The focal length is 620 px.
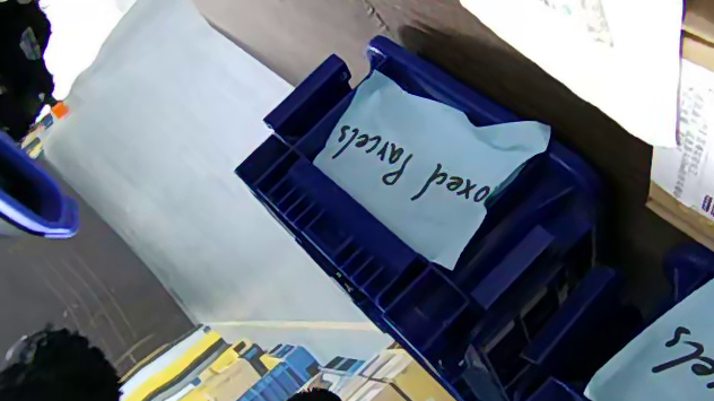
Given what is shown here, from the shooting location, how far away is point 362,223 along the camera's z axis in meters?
0.363

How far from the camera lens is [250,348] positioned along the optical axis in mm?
698

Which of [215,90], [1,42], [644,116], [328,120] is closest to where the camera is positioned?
[644,116]

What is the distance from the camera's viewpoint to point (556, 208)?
33.1cm

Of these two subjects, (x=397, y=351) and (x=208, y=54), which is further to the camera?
(x=208, y=54)

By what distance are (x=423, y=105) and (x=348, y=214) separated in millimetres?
86

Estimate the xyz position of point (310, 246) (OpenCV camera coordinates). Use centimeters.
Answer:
(-3.0, 3.2, 41.2)

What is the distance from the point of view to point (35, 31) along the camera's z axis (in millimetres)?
290

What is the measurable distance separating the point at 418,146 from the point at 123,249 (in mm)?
621

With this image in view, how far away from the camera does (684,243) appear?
0.300m

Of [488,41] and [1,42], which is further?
[488,41]

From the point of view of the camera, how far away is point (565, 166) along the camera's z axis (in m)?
0.328

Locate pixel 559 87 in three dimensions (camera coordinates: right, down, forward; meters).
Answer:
(0.102, -0.056, 0.314)

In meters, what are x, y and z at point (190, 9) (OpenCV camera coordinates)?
(-0.275, -0.314, 1.099)

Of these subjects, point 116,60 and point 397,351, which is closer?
point 397,351

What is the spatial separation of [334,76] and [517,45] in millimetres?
194

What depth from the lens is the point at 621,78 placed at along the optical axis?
213mm

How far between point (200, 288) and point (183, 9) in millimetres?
550

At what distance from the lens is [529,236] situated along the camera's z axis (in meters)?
0.319

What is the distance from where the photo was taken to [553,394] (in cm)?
28.5

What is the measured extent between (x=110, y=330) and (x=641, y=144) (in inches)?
27.90

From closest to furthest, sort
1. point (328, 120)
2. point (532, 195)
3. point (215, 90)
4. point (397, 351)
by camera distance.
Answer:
1. point (532, 195)
2. point (328, 120)
3. point (397, 351)
4. point (215, 90)

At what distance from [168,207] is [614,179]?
69.0cm
